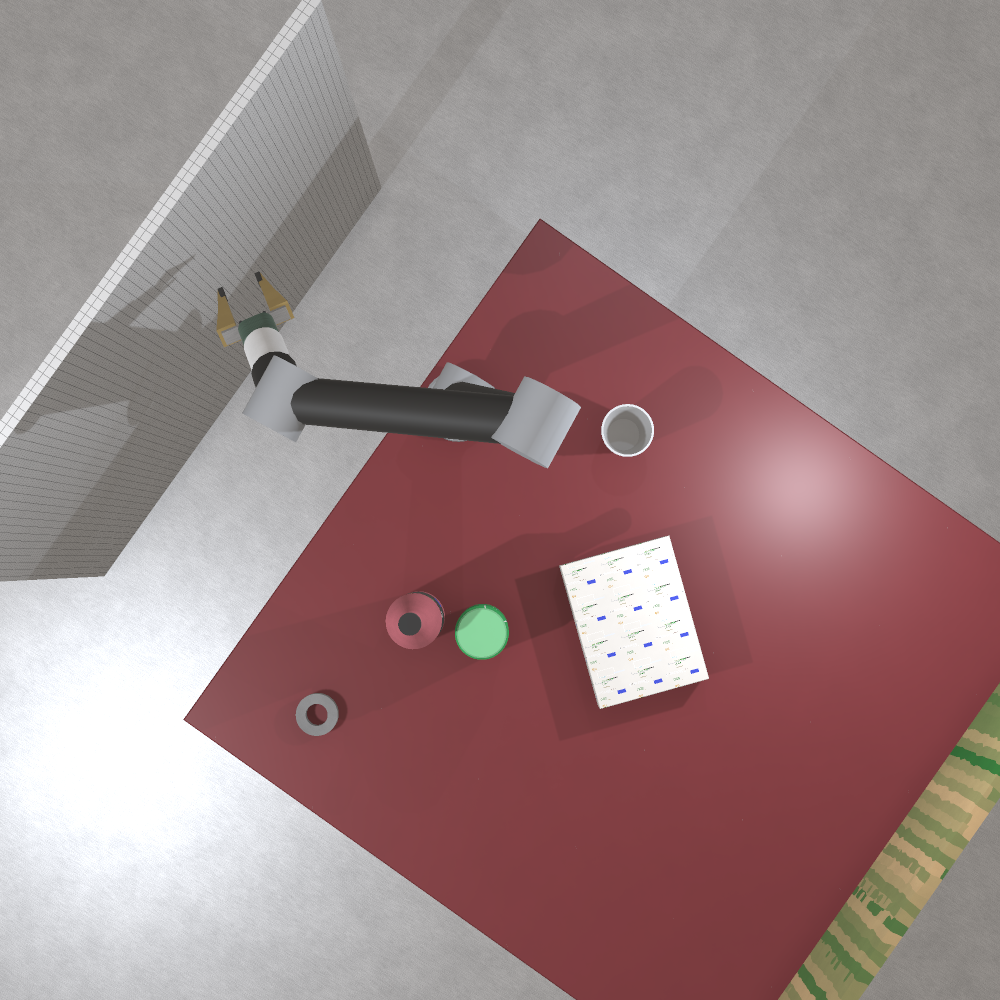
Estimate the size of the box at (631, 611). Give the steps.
Real size ≈ 21.2 cm
Opposite edges: (614, 550), (654, 693)
Size in pixels = √((654 − 614)² + (693 − 550)²) = 148 px
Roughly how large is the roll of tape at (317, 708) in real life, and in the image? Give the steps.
Real size ≈ 6.1 cm
Opposite edges: (317, 693), (317, 735)
Size in pixels = 735 − 693 = 42 px
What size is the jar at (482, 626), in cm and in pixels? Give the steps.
Real size ≈ 7.7 cm
Opposite edges: (482, 604), (482, 659)
Size in pixels = 659 − 604 = 55 px
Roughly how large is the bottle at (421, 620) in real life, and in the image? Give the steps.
Real size ≈ 8.0 cm
Opposite edges: (386, 620), (444, 620)
Size in pixels = 444 − 386 = 58 px
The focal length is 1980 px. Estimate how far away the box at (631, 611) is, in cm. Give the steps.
Distance = focal length × real size / size in pixels = 1980 × 21.2 / 148 = 283.6 cm
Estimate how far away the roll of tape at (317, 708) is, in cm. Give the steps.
Distance = focal length × real size / size in pixels = 1980 × 6.1 / 42 = 287.6 cm
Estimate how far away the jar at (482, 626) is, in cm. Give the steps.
Distance = focal length × real size / size in pixels = 1980 × 7.7 / 55 = 277.2 cm
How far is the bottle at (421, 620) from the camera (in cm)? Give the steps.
Distance = focal length × real size / size in pixels = 1980 × 8.0 / 58 = 273.1 cm
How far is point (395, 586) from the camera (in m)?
2.895
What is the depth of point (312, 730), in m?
2.870
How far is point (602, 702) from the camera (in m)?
2.826
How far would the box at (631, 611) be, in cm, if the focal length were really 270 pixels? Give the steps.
Distance = focal length × real size / size in pixels = 270 × 21.2 / 148 = 38.7 cm
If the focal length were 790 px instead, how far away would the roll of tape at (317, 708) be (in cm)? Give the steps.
Distance = focal length × real size / size in pixels = 790 × 6.1 / 42 = 114.7 cm
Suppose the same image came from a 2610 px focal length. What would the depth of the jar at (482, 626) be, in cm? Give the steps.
Distance = focal length × real size / size in pixels = 2610 × 7.7 / 55 = 365.4 cm
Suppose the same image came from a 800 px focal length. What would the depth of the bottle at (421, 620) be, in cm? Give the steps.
Distance = focal length × real size / size in pixels = 800 × 8.0 / 58 = 110.3 cm
